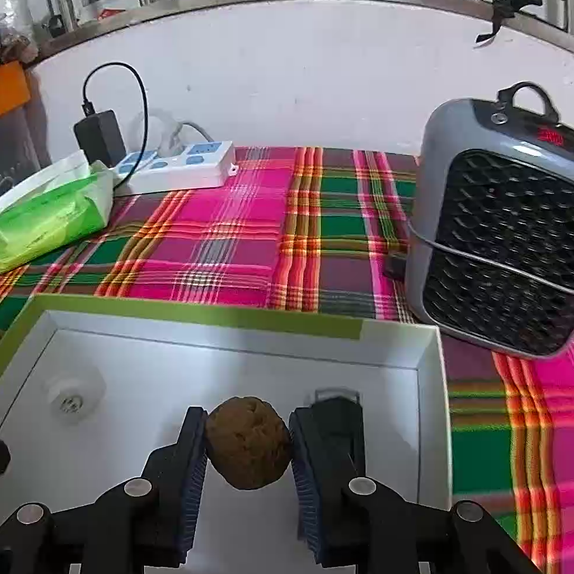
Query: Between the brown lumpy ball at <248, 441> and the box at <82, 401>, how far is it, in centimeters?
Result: 11.5 centimeters
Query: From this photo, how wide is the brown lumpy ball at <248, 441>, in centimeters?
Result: 2.6 centimeters
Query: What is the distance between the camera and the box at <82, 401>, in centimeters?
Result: 17.7 centimeters
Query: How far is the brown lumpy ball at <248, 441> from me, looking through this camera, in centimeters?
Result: 10.3 centimeters
